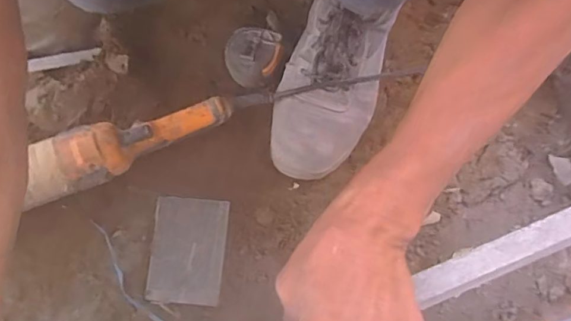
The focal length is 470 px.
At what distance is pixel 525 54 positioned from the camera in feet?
0.984

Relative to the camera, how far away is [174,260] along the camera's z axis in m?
0.530

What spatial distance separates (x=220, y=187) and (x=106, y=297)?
0.183 meters

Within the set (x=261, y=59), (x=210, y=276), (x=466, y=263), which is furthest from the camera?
(x=261, y=59)

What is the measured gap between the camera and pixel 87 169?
19.87 inches

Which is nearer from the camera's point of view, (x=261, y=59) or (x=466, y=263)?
(x=466, y=263)

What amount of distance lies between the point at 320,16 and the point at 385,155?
27.0 cm

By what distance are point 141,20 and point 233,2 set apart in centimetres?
12.9

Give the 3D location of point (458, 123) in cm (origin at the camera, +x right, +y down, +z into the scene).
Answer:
(11.1, -2.4, 30.4)

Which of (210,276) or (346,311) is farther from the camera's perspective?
(210,276)

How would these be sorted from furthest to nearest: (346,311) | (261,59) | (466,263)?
(261,59) > (466,263) > (346,311)

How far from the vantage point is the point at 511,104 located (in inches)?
12.43

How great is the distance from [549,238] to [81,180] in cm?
45.5

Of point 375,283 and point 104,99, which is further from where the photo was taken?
point 104,99

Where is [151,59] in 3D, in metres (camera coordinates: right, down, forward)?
(-0.171, -0.129, 0.603)

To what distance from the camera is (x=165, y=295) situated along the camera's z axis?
520mm

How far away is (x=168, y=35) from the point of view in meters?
0.623

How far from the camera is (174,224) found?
1.771ft

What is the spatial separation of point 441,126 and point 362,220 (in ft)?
0.258

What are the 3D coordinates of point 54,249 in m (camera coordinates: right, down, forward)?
(-0.266, 0.103, 0.532)

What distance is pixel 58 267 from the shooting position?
52.7 cm

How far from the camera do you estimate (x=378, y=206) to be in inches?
12.00

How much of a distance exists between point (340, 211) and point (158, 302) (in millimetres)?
306
